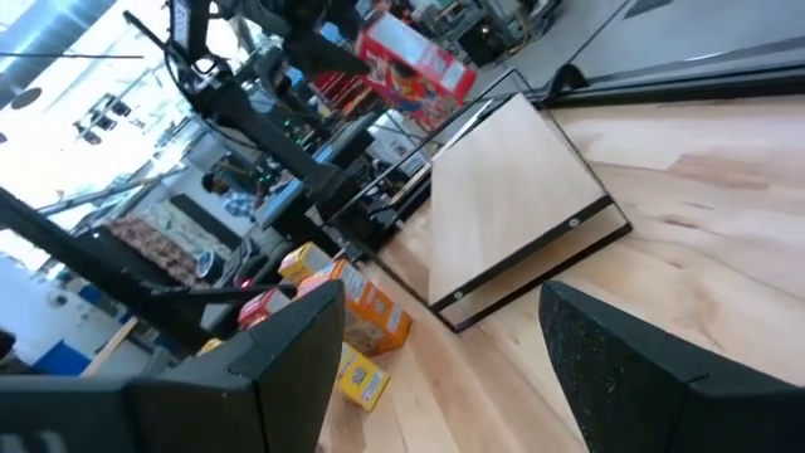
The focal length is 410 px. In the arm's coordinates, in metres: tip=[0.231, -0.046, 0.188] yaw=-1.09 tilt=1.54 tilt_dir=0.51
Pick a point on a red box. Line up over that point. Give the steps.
Red box: pixel (423, 81)
Going straight down, the gripper lands: below the picture
Gap right in the picture ≈ 0.028 m
Gap up in the picture ≈ 0.361 m
Picture right, in the arm's axes = (cos(yaw), sin(yaw)) = (cos(-1.09), sin(-1.09)) = (0.462, -0.887)
Picture up, in the arm's axes = (-sin(yaw), cos(yaw)) = (0.887, 0.462)
Move = gap right × picture right + gap up × picture up = 0.028 × (0.462, -0.887) + 0.361 × (0.887, 0.462) = (0.333, 0.142) m
Target = tip + move = (0.231, -0.046) + (0.333, 0.142) = (0.564, 0.096) m
Length of the move = √(0.333² + 0.142²) = 0.362 m
Lined up before moving (within 0.02 m)? 0.362 ≥ 0.02, so no
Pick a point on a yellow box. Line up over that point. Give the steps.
Yellow box: pixel (361, 376)
Going straight down, the gripper lands: below the picture
Gap right in the picture ≈ -0.219 m
Gap up in the picture ≈ 0.248 m
Picture right, in the arm's axes = (cos(yaw), sin(yaw)) = (cos(-1.09), sin(-1.09)) = (0.462, -0.887)
Picture up, in the arm's axes = (-sin(yaw), cos(yaw)) = (0.887, 0.462)
Move = gap right × picture right + gap up × picture up = -0.219 × (0.462, -0.887) + 0.248 × (0.887, 0.462) = (0.119, 0.309) m
Target = tip + move = (0.231, -0.046) + (0.119, 0.309) = (0.350, 0.263) m
Length of the move = √(0.119² + 0.309²) = 0.331 m
Lined up before moving (within 0.02 m)? 0.331 ≥ 0.02, so no
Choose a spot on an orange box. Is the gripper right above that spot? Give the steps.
Orange box: pixel (379, 321)
Going straight down, the gripper lands: below the picture
Gap right in the picture ≈ -0.187 m
Gap up in the picture ≈ 0.304 m
Picture right, in the arm's axes = (cos(yaw), sin(yaw)) = (cos(-1.09), sin(-1.09)) = (0.462, -0.887)
Picture up, in the arm's axes = (-sin(yaw), cos(yaw)) = (0.887, 0.462)
Move = gap right × picture right + gap up × picture up = -0.187 × (0.462, -0.887) + 0.304 × (0.887, 0.462) = (0.183, 0.306) m
Target = tip + move = (0.231, -0.046) + (0.183, 0.306) = (0.414, 0.260) m
Length of the move = √(0.183² + 0.306²) = 0.357 m
Lined up (within 0.02 m)? 0.357 ≥ 0.02, so no
